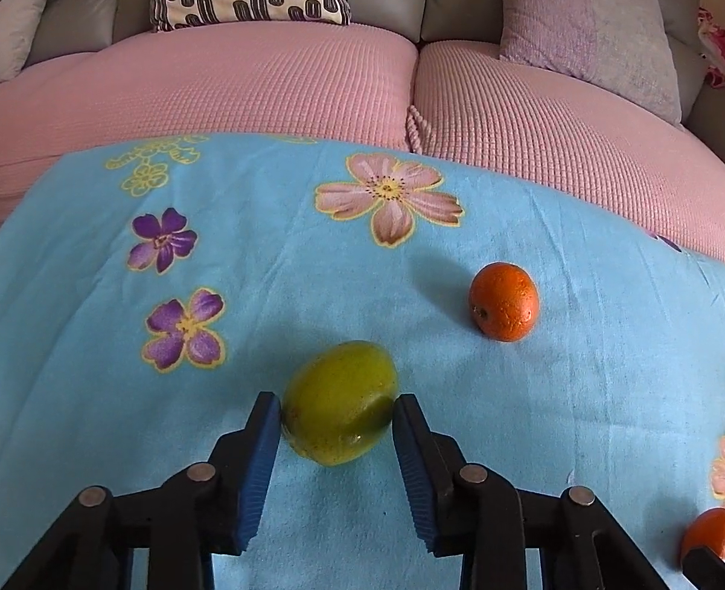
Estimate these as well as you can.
Question: Is the separation between the surface at (320, 148) and the camera under 300 mm?
Answer: yes

Question: Report the depth value at the green fruit at (340, 402). Answer in millimeters.
Answer: 115

Question: By what amount is the surface at (264, 100) deeper than the surface at (496, 334)? Answer in millimeters.
Answer: 157

Question: Out of the surface at (447, 246) and the surface at (327, 526), which one is the farther away?
Answer: surface at (447, 246)

Question: how far is it the green fruit at (340, 402) to the surface at (264, 100)
Answer in millimeters.
Answer: 317

Question: Estimate the distance that separates the surface at (496, 334) and the surface at (393, 326). Answer in millimeters.
Answer: 48

